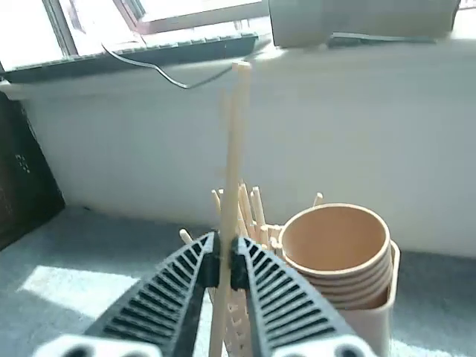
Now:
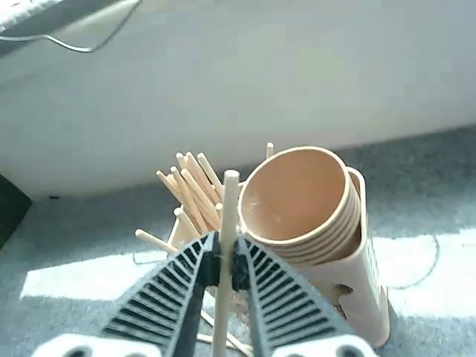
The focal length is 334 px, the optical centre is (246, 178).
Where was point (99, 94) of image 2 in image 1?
[173, 127]
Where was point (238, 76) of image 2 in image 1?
[298, 147]
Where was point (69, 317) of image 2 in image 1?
[61, 319]
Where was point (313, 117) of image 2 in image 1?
[355, 204]
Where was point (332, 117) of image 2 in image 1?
[373, 211]
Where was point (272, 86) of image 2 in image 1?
[326, 165]
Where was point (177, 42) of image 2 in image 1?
[257, 104]
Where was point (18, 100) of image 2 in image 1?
[104, 113]
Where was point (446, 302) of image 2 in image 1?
out of view
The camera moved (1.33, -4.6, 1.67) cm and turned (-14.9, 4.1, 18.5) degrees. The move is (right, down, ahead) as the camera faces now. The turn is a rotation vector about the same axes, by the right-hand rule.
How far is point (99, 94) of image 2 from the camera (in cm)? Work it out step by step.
Match in image 1: (173, 127)
Lens distortion: small
Corrected for the turn = (173, 127) rotated by (14.9, -4.1, -18.5) degrees = (113, 65)
Disparity in y = 65 − 94 = -29 px
Pixels from centre = 65 − 178 = -113 px
Depth = (focal length × move down − pixels from centre × move ahead) ÷ disparity = (334 × (-4.6) − (-113) × 1.67) ÷ (-29) = (-1536.4 − (-188.71)) ÷ (-29) = -1347.69 ÷ (-29) = 46.5 cm
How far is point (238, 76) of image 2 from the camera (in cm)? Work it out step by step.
Match in image 1: (298, 147)
Lens distortion: small
Corrected for the turn = (298, 147) rotated by (14.9, -4.1, -18.5) degrees = (249, 45)
Disparity in y = 45 − 76 = -31 px
Pixels from centre = 45 − 178 = -133 px
Depth = (focal length × move down − pixels from centre × move ahead) ÷ disparity = (334 × (-4.6) − (-133) × 1.67) ÷ (-31) = (-1536.4 − (-222.11)) ÷ (-31) = -1314.29 ÷ (-31) = 42.4 cm
